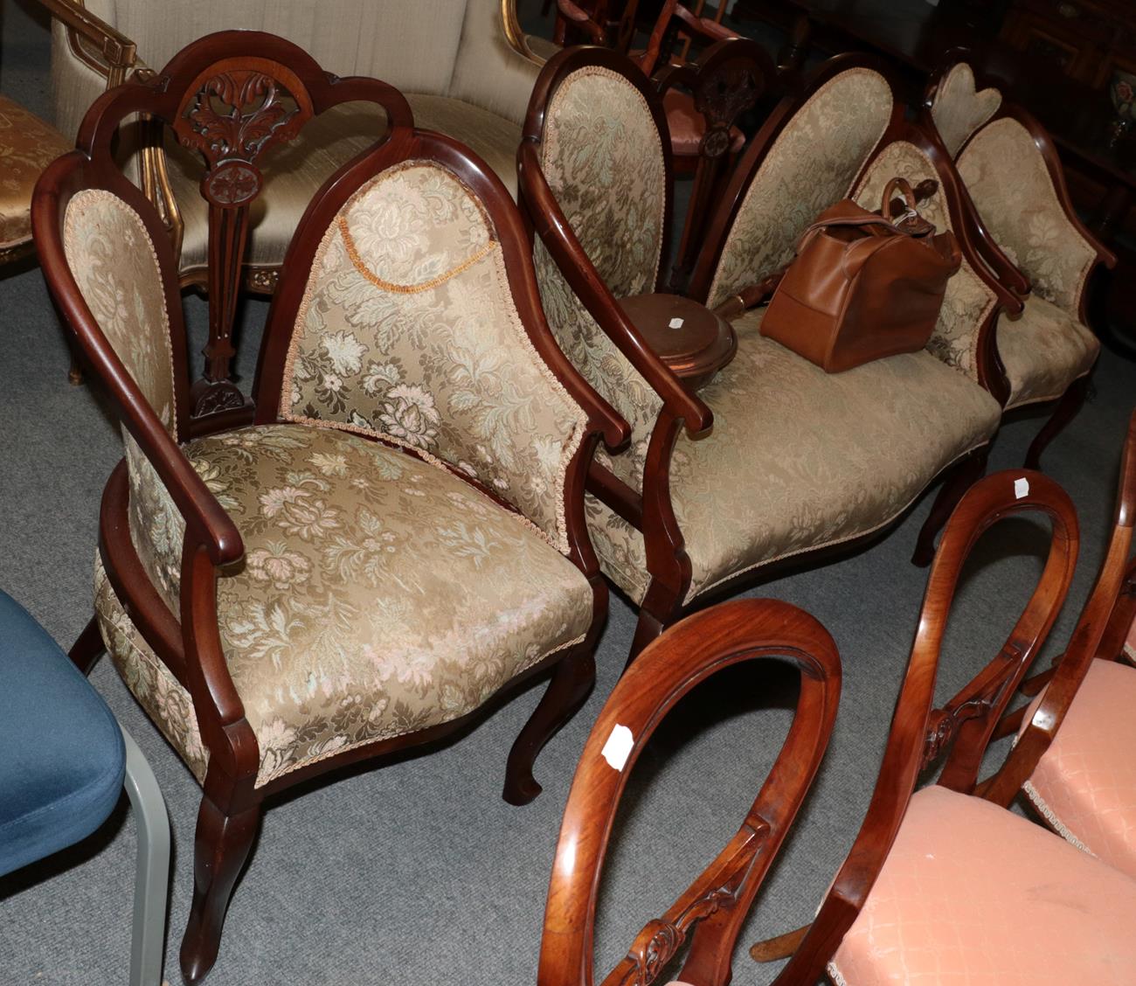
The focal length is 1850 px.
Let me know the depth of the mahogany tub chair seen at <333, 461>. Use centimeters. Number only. 215.3
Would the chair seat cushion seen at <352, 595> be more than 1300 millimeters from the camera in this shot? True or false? true
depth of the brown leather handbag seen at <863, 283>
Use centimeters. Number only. 268.8
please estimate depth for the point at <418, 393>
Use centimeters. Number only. 221.7
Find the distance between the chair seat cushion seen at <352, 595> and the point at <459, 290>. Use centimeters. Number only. 40.8
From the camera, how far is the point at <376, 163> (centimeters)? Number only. 213.0
